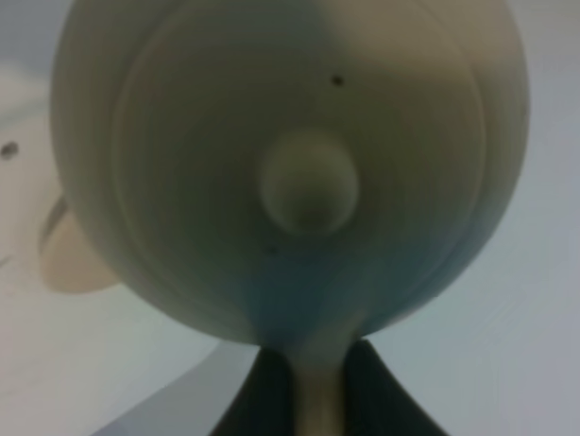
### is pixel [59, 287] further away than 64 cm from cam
No

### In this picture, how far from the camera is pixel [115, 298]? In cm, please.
34.0 cm

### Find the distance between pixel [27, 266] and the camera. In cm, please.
24.5 cm

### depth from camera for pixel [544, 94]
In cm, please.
36.0 cm

